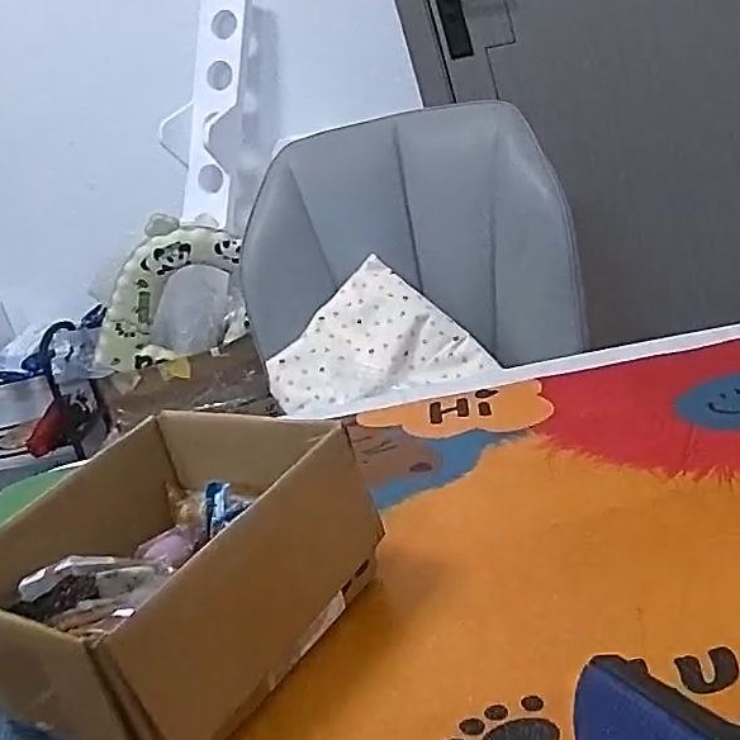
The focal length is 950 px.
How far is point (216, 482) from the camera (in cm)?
60.2
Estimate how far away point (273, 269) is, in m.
1.323
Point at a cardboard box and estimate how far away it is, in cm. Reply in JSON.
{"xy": [166, 687], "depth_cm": 42.3}
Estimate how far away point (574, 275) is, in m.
1.159
